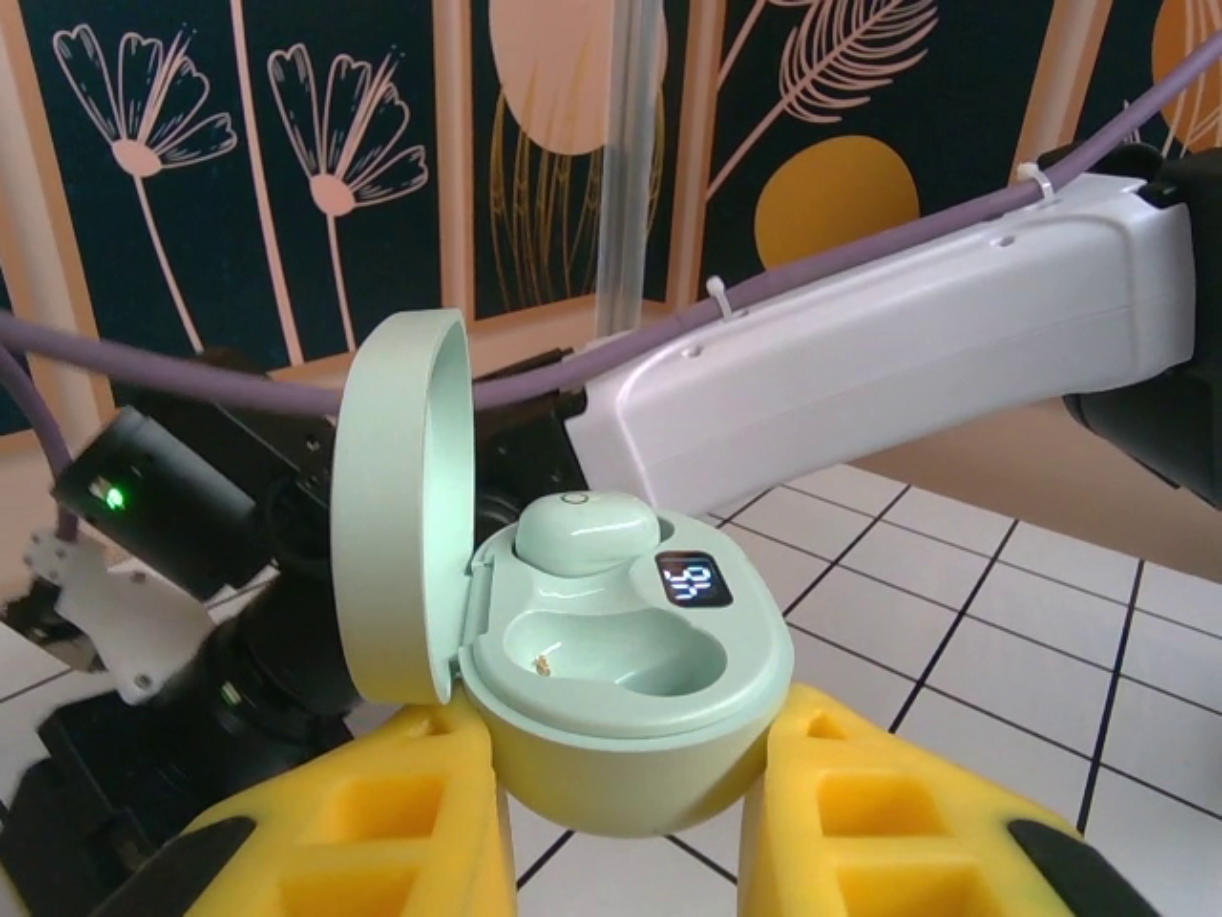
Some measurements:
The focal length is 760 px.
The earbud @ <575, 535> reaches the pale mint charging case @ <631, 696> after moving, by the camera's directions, 7 millimetres to the right, 14 millimetres down and 26 millimetres back.
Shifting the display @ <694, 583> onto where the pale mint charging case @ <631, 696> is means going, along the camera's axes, 9 millimetres to the left, 8 millimetres down and 22 millimetres back.
